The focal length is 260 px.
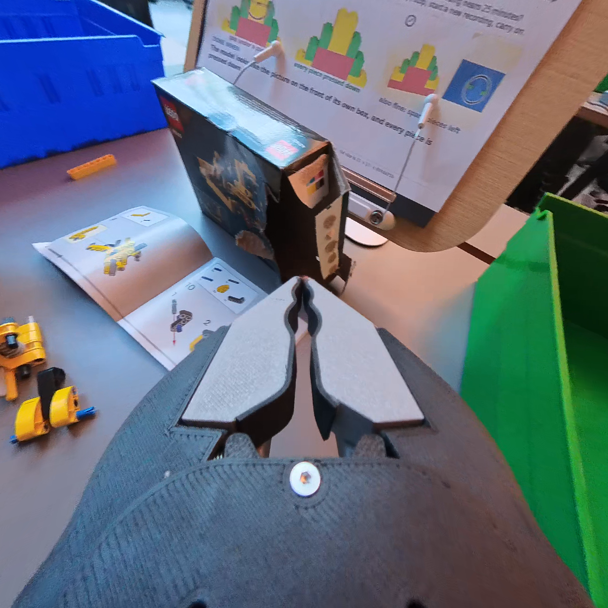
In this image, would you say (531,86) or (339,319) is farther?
(531,86)

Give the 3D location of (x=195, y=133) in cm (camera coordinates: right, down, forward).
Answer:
(-8.1, -12.7, 19.1)

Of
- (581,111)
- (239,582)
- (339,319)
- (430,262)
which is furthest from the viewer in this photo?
(581,111)

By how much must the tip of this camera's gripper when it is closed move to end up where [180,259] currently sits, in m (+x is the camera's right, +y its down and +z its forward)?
(-0.112, -0.027, 0.080)

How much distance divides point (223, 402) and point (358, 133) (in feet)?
0.792

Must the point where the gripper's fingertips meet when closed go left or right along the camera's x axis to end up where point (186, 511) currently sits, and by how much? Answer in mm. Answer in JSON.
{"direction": "left", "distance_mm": 20}

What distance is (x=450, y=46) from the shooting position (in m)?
0.182

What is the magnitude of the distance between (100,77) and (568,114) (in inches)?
17.71

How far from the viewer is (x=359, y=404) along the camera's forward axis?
0.068m

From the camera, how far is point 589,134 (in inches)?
46.57

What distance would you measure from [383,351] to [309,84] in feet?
0.835

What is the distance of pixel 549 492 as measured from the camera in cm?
10.1

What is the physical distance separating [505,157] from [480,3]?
0.323 feet

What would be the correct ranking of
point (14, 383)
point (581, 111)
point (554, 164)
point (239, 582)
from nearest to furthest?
point (239, 582) < point (14, 383) < point (581, 111) < point (554, 164)

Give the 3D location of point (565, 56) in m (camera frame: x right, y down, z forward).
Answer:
(0.166, -0.157, 0.162)

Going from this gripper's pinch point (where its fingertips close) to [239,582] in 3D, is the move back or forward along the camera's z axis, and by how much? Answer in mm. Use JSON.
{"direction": "back", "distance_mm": 115}

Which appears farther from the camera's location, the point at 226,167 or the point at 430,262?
the point at 430,262

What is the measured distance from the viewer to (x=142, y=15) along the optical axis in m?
0.964

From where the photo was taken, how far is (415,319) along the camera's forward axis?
25.3 cm

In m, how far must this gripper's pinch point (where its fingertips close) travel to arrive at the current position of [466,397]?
0.162

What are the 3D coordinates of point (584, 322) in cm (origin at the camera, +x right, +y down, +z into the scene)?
(30.2, 2.0, 27.5)

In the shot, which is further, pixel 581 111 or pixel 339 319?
pixel 581 111

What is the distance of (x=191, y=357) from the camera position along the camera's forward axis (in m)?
0.083

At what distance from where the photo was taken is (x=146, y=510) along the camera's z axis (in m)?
0.045

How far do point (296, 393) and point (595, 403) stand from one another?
268 mm

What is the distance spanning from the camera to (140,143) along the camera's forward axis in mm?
355

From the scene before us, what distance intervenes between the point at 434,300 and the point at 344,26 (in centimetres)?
25.2
